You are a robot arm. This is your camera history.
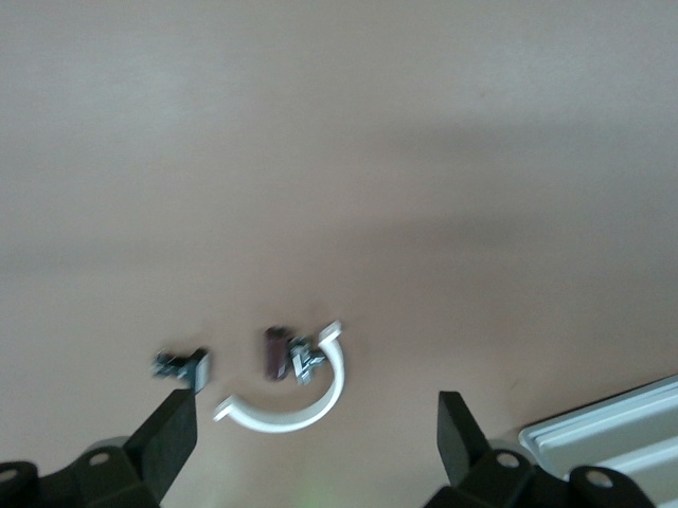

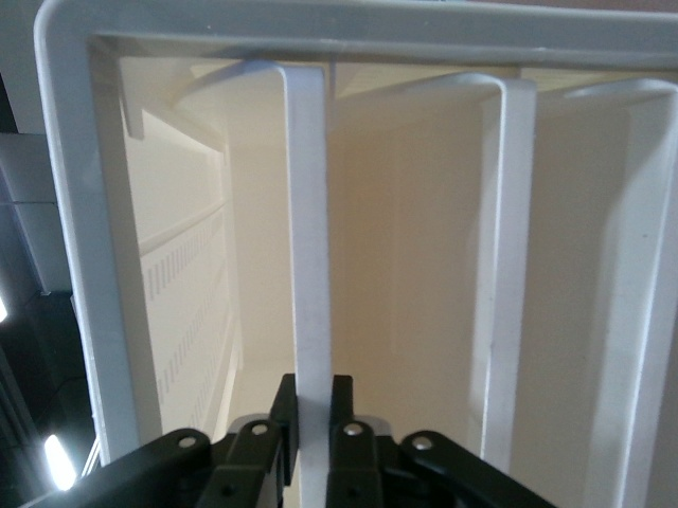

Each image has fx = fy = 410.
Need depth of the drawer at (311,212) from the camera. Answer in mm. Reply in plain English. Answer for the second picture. The drawer at (311,212) is at a depth of 124 millimetres.
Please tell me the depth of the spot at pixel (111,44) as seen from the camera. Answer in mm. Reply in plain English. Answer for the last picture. The distance between the lens and the spot at pixel (111,44) is 106 millimetres.
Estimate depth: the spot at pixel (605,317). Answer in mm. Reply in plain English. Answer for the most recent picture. Looking through the camera, the spot at pixel (605,317) is about 185 millimetres away.
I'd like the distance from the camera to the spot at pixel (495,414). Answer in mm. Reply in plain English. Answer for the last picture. The spot at pixel (495,414) lies at roughly 155 millimetres from the camera.
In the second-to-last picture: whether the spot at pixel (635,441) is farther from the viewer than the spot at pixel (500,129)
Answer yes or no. Yes
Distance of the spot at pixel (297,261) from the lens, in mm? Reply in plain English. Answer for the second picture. By my estimate, the spot at pixel (297,261) is 126 millimetres from the camera.
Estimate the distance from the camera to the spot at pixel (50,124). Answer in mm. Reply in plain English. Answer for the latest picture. Relative to the camera, the spot at pixel (50,124) sits at a depth of 103 millimetres.
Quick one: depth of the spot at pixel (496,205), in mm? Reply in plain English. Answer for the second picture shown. The photo places the spot at pixel (496,205) at a depth of 140 millimetres.
